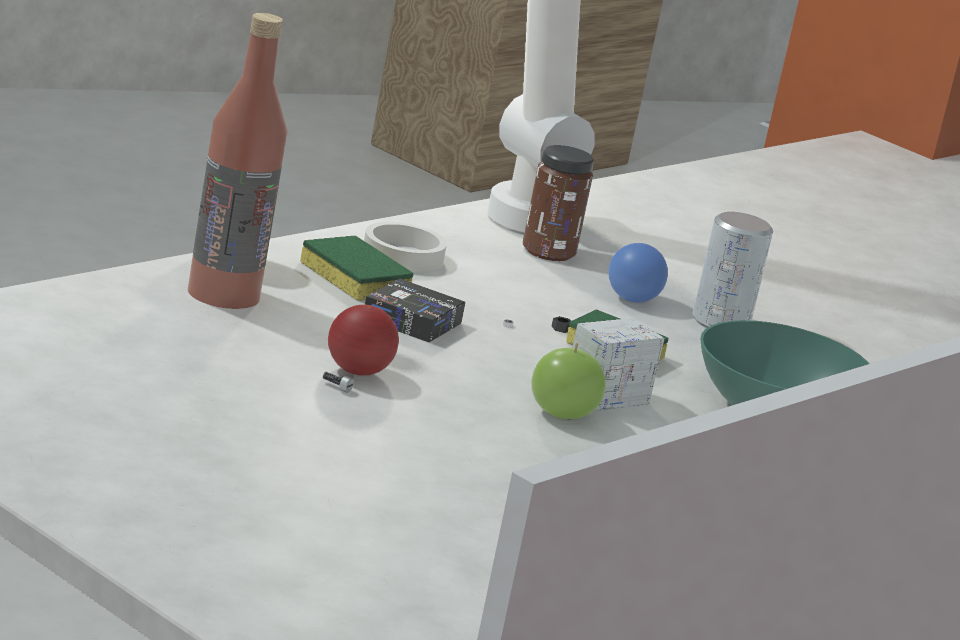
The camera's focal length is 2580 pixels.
| depth to the bolt located at (342, 382) | 2.50m |
| depth to the bottle located at (241, 180) | 2.60m |
| depth to pixel (642, 249) | 2.86m |
